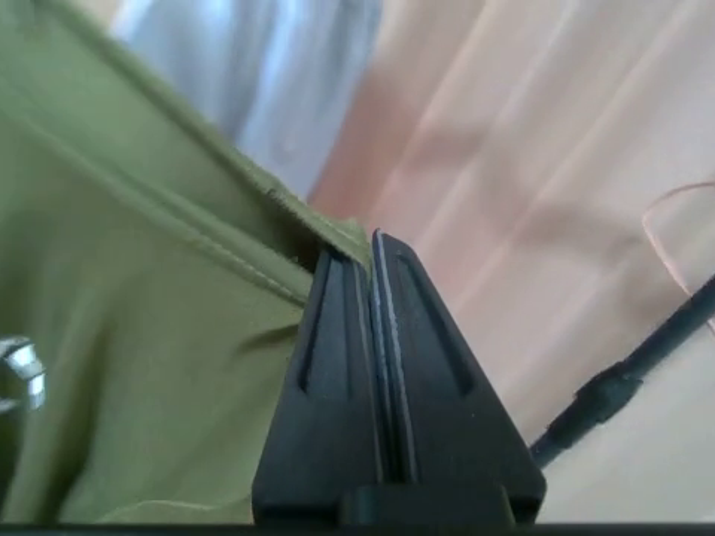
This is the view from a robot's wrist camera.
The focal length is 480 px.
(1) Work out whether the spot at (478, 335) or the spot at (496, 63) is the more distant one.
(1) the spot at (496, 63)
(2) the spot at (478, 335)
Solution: 2
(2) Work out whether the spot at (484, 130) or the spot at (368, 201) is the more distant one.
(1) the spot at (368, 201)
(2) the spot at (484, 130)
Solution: 1
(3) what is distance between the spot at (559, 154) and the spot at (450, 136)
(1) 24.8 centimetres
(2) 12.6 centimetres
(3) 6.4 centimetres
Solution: 2
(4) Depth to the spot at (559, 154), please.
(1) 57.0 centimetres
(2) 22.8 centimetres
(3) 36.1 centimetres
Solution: 1
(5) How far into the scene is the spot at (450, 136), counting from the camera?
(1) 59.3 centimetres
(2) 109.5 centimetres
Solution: 1
